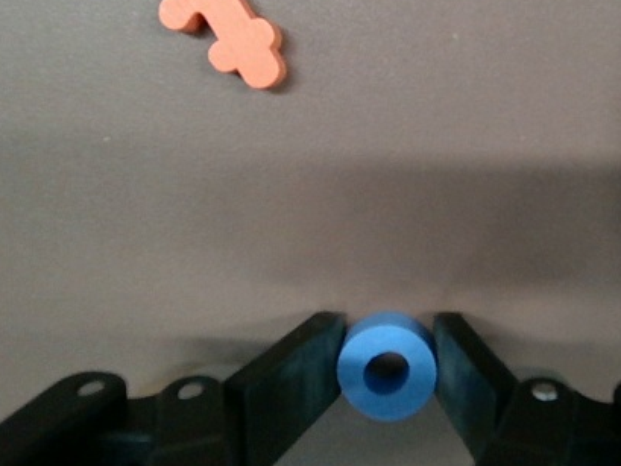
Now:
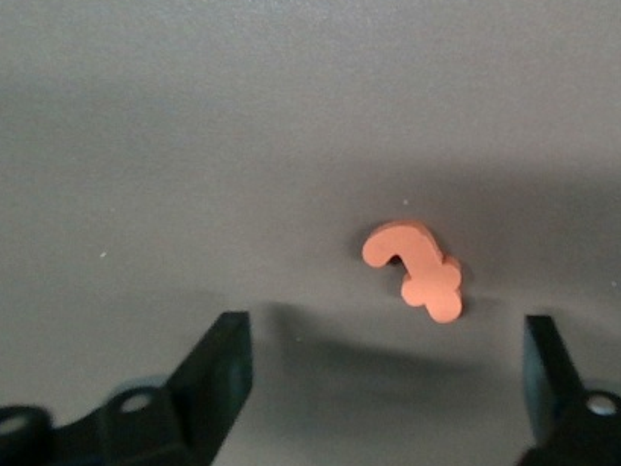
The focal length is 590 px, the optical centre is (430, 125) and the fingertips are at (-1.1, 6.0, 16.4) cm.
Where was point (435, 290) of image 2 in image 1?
[246, 49]
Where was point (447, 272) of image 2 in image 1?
[257, 27]
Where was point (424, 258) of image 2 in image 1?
[229, 13]
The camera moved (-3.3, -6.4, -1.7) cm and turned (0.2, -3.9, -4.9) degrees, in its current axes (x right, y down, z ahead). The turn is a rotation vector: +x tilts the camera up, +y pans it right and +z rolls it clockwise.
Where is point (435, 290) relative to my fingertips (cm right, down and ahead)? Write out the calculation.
Match in image 1: (246, 49)
Lens distortion: small
Corrected for the turn = (246, 49) rotated by (-0.2, 3.9, 4.9) degrees = (296, 39)
Shift in y = 39 - 290 = -251 px
Pixels from centre = 39 - 125 = -86 px
Depth = (focal length × move down - pixels from centre × move ahead) / shift = (590 × (-6.4) - (-86) × (-1.7)) / (-251) = (-3776 - 146.2) / (-251) = -3922.2 / (-251) = 15.6 cm
Right of the camera = (x - centre x) × depth / focal length = (435 - 430) × 15.6 / 590 = 0.1 cm
Down from the camera = (y - centre y) × depth / focal length = (290 - 125) × 15.6 / 590 = 4.4 cm
From the fingertips = (right, down, depth) - fingertips = (0.1, 4.4, 15.6) - (-1.1, 6.0, 16.4) = (1.2, -1.6, -0.8) cm
Would closing now pinch that exact spot? maybe
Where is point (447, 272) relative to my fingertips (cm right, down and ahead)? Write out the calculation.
Match in image 1: (257, 27)
Lens distortion: small
Corrected for the turn = (257, 27) rotated by (-0.2, 3.9, 4.9) degrees = (309, 18)
Shift in y = 18 - 272 = -254 px
Pixels from centre = 18 - 125 = -107 px
Depth = (focal length × move down - pixels from centre × move ahead) / shift = (590 × (-6.4) - (-107) × (-1.7)) / (-254) = (-3776 - 181.9) / (-254) = -3957.9 / (-254) = 15.6 cm
Right of the camera = (x - centre x) × depth / focal length = (447 - 430) × 15.6 / 590 = 0.4 cm
Down from the camera = (y - centre y) × depth / focal length = (272 - 125) × 15.6 / 590 = 3.9 cm
From the fingertips = (right, down, depth) - fingertips = (0.4, 3.9, 15.6) - (-1.1, 6.0, 16.4) = (1.5, -2.1, -0.8) cm
Would closing now pinch that exact spot? no
